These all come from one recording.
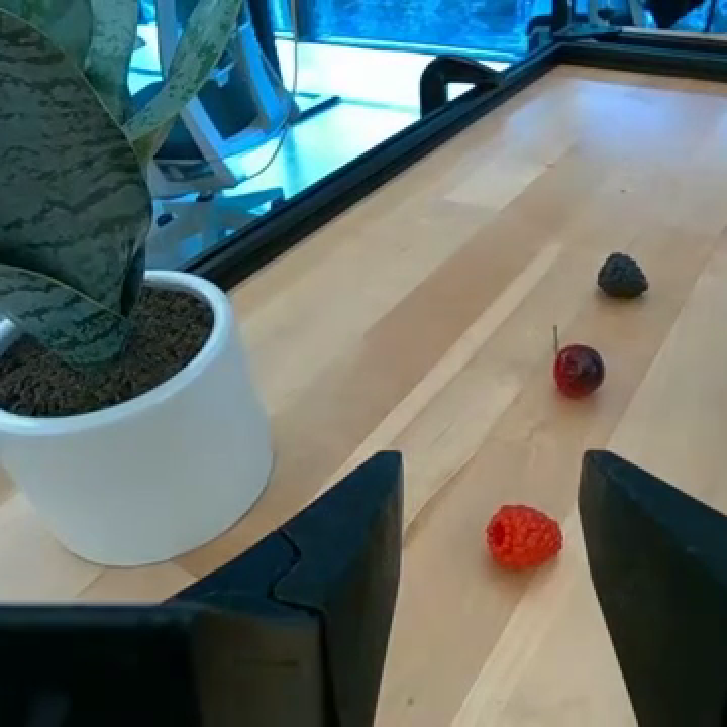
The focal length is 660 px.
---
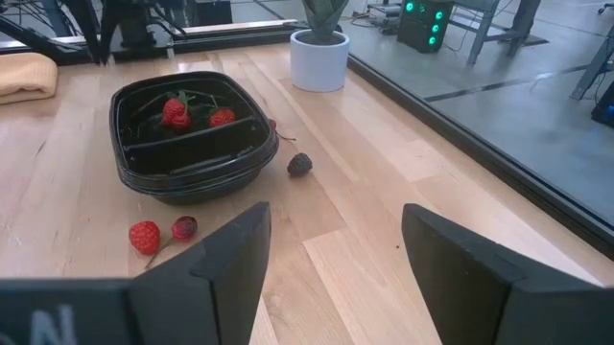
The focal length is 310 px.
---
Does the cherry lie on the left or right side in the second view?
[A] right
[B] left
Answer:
B
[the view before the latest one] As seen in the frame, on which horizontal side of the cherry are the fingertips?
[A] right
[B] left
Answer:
B
